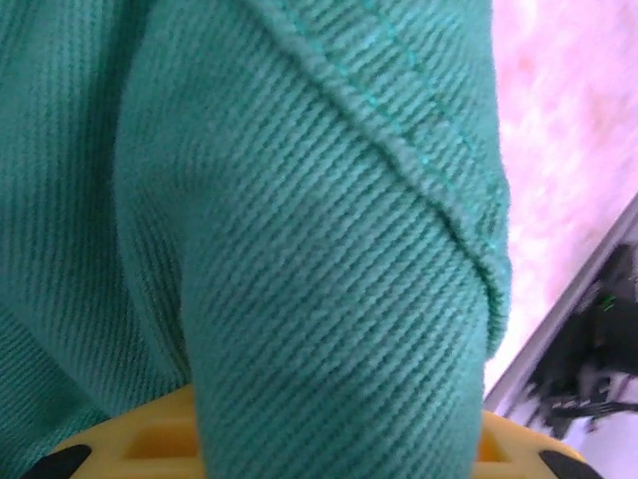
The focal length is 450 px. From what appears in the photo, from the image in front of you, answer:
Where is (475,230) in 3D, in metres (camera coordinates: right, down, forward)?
(0.021, -0.001, 0.062)

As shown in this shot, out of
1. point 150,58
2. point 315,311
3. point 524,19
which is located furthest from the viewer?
point 524,19

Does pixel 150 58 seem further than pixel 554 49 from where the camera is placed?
No

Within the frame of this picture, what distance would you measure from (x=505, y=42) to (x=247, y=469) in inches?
11.26

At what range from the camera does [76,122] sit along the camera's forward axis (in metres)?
0.098

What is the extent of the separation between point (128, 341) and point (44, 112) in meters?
0.055

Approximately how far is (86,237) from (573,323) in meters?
0.361

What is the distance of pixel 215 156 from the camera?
0.065 m

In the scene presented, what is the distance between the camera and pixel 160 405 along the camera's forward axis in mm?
77

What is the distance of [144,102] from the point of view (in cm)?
8.0

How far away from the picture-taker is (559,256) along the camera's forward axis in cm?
33.9

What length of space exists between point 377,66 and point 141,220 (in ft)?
0.169

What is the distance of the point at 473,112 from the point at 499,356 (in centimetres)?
25.9

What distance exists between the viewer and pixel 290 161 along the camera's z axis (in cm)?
6.0

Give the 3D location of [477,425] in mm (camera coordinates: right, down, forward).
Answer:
(22, 26, 61)

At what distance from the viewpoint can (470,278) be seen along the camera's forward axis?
6.2cm

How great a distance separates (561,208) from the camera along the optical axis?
336 mm

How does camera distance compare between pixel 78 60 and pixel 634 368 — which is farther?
pixel 634 368

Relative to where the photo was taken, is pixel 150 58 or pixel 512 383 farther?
pixel 512 383

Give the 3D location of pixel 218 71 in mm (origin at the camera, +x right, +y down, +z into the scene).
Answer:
(-15, -25, 66)

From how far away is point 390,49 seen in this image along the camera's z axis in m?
0.061

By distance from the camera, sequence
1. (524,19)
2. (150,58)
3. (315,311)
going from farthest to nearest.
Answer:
(524,19), (150,58), (315,311)
